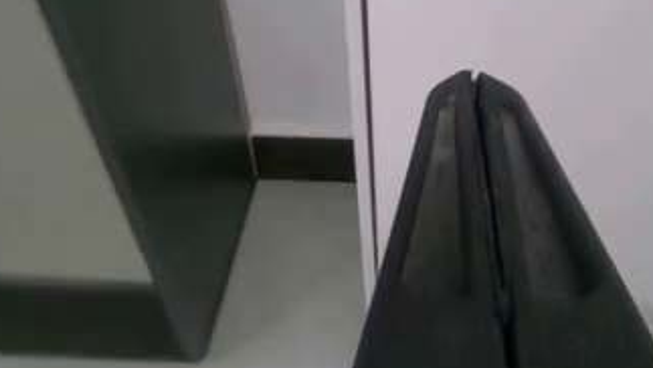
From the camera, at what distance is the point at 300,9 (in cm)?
65.8

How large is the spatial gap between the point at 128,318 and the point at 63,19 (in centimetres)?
30.8

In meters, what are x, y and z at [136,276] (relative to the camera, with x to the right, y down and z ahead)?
(-0.149, 0.071, 0.572)

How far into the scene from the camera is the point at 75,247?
55.2 cm

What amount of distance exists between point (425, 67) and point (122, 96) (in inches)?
8.42

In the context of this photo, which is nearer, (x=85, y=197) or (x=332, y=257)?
(x=85, y=197)

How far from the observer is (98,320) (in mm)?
633

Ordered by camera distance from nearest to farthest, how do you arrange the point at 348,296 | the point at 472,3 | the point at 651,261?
1. the point at 472,3
2. the point at 651,261
3. the point at 348,296

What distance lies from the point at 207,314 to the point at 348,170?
0.229 metres

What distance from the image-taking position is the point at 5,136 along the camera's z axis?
470mm

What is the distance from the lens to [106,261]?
56.2cm

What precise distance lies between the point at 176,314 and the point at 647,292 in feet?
1.282

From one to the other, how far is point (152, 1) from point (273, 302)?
337mm

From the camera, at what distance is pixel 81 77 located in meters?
0.428

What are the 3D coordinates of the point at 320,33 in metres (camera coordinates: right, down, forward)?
(-0.006, -0.152, 0.675)

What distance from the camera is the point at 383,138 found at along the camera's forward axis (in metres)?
0.425

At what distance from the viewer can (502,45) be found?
0.362 m

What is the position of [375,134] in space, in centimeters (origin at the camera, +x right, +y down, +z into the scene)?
(3.0, -3.2, 42.4)

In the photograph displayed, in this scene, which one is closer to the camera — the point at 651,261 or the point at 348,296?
the point at 651,261

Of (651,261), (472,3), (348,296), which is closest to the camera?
(472,3)

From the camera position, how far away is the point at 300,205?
0.784m

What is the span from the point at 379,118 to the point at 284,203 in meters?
0.386
